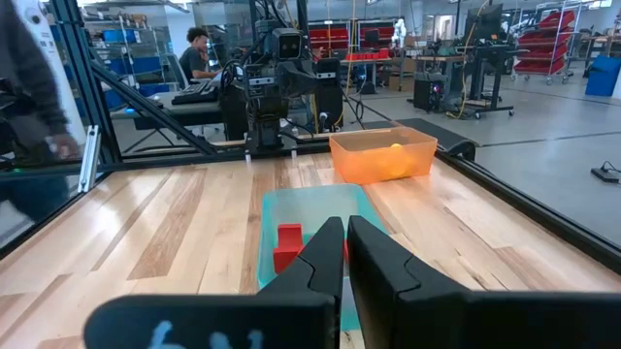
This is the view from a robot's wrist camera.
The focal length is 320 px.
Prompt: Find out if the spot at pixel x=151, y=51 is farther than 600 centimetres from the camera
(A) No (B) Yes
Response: (A)

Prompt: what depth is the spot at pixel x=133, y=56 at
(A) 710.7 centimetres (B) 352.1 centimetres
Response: (B)

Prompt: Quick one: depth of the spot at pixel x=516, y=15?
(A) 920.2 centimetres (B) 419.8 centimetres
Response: (B)

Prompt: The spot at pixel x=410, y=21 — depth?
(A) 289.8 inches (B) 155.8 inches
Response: (B)

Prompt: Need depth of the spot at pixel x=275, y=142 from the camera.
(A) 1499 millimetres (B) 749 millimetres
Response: (B)

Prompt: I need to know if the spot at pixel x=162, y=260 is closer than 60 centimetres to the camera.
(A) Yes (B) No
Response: (A)

